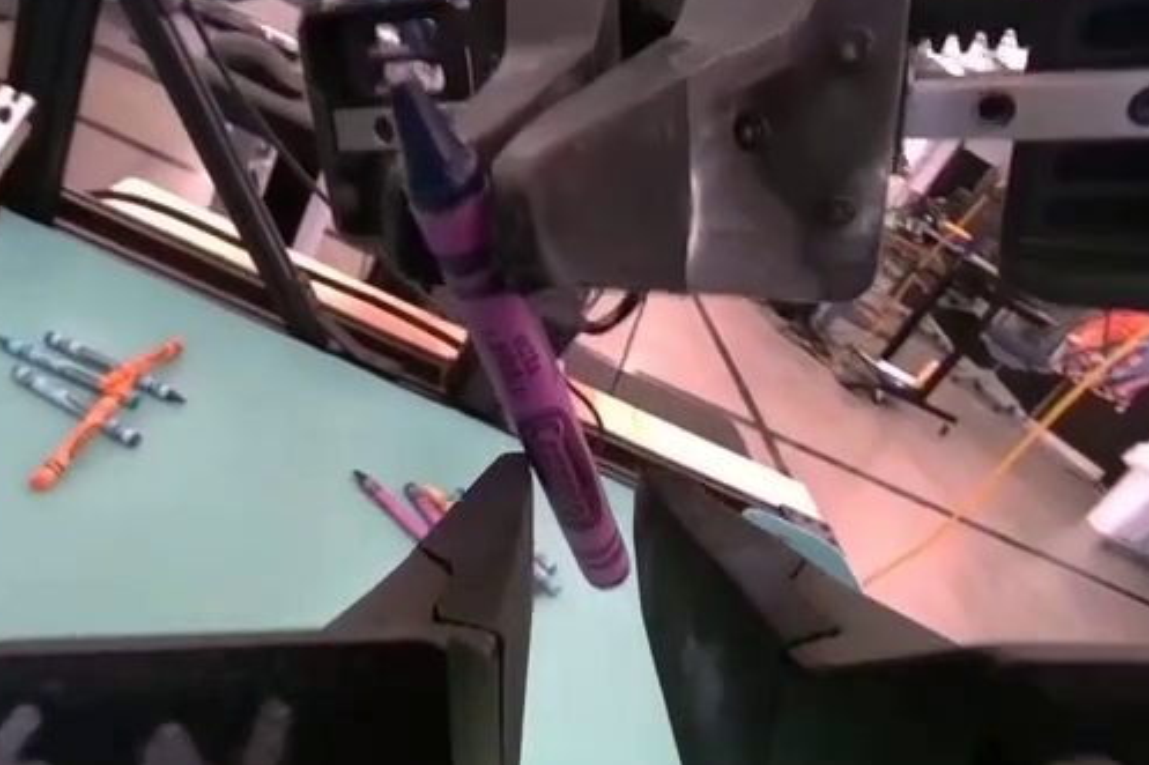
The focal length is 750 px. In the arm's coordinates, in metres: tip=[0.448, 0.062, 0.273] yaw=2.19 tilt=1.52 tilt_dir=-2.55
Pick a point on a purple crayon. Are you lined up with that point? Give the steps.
Purple crayon: pixel (519, 352)
Where the gripper would land, going straight down: below the picture
Gap right in the picture ≈ -0.018 m
Gap up in the picture ≈ 0.016 m
Picture right, in the arm's axes = (cos(yaw), sin(yaw)) = (cos(2.19), sin(2.19)) = (-0.580, 0.814)
Picture up, in the arm's axes = (-sin(yaw), cos(yaw)) = (-0.814, -0.580)
Move = gap right × picture right + gap up × picture up = -0.018 × (-0.580, 0.814) + 0.016 × (-0.814, -0.580) = (-0.003, -0.024) m
New position = tip + move = (0.448, 0.062) + (-0.003, -0.024) = (0.445, 0.038) m
Distance to move = √((-0.003)² + (-0.024)²) = 0.024 m
Lined up (within 0.02 m)? 0.024 ≥ 0.02, so no
